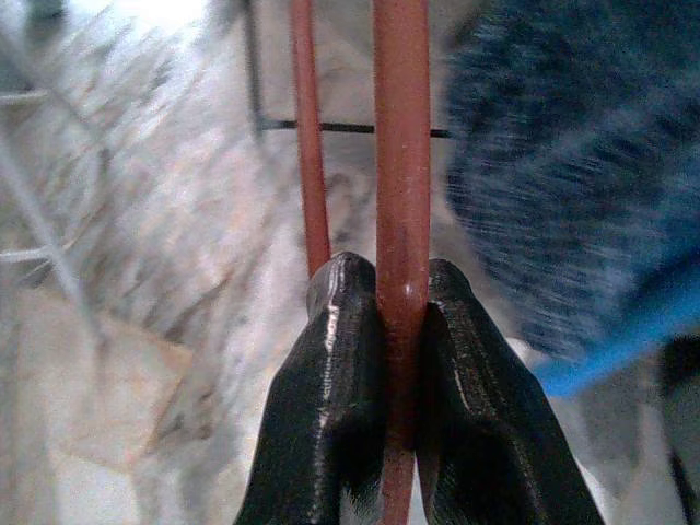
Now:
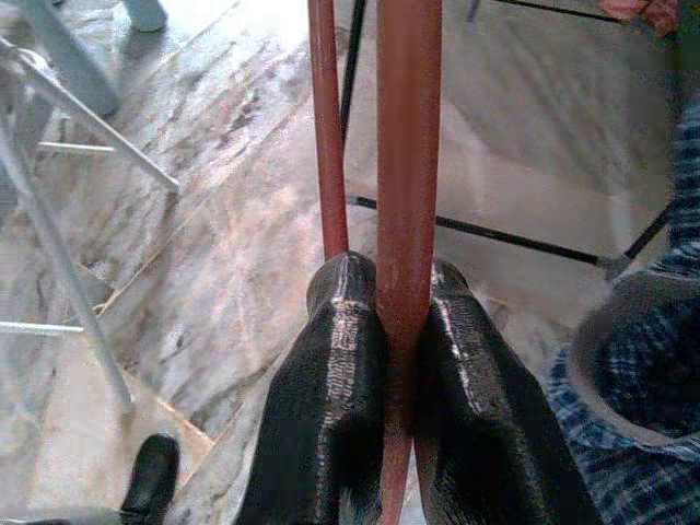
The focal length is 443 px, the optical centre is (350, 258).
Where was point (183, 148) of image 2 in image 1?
[105, 111]
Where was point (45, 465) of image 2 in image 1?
[26, 410]
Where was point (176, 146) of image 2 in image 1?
[98, 111]
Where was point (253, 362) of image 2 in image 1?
[213, 278]
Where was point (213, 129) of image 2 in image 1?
[132, 91]
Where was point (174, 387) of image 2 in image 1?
[143, 314]
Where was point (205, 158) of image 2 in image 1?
[129, 116]
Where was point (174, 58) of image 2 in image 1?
[78, 37]
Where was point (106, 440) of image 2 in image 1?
[85, 374]
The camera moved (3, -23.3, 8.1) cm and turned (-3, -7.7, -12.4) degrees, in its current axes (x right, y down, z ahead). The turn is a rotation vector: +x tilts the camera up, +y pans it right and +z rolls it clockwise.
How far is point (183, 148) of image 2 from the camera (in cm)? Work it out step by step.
Same point in image 1: (105, 111)
Lens distortion: small
Corrected for the turn = (105, 111) rotated by (3, 7.7, 12.4) degrees = (211, 53)
Shift in y = 53 - 148 = -95 px
Pixels from centre = 53 - 258 = -205 px
Depth = (focal length × move down - pixels from centre × move ahead) / shift = (443 × (-23.3) - (-205) × 8.1) / (-95) = (-10321.9 - (-1660.5)) / (-95) = -8661.4 / (-95) = 91.2 cm
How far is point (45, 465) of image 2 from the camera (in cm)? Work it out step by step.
Same point in image 1: (26, 410)
Lens distortion: small
Corrected for the turn = (26, 410) rotated by (3, 7.7, 12.4) degrees = (93, 313)
Shift in y = 313 - 465 = -152 px
Pixels from centre = 313 - 258 = 55 px
Depth = (focal length × move down - pixels from centre × move ahead) / shift = (443 × (-23.3) - 55 × 8.1) / (-152) = (-10321.9 - 445.5) / (-152) = -10767.4 / (-152) = 70.8 cm
